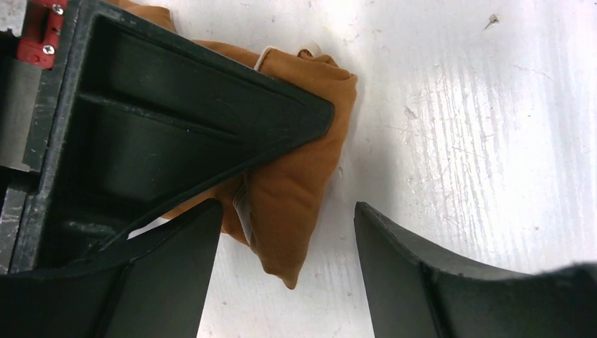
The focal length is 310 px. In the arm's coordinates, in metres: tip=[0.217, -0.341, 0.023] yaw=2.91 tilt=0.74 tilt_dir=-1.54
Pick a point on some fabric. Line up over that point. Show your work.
Fabric: pixel (282, 186)
Going straight down, the gripper lands at: (286, 207)
Error right in the picture ≈ 0.005 m
Error up in the picture ≈ 0.017 m
Picture right, in the arm's axes = (cos(yaw), sin(yaw)) = (cos(2.91), sin(2.91)) = (-0.973, 0.230)
Picture up, in the arm's axes = (-sin(yaw), cos(yaw)) = (-0.230, -0.973)
Move = error right × picture right + error up × picture up = 0.005 × (-0.973, 0.230) + 0.017 × (-0.230, -0.973) = (-0.009, -0.015) m
Goal = tip + move = (0.217, -0.341) + (-0.009, -0.015) = (0.208, -0.356) m
Length of the move = √((-0.009)² + (-0.015)²) = 0.017 m
Lined up before the move (within 0.02 m)? 0.017 < 0.02, so yes
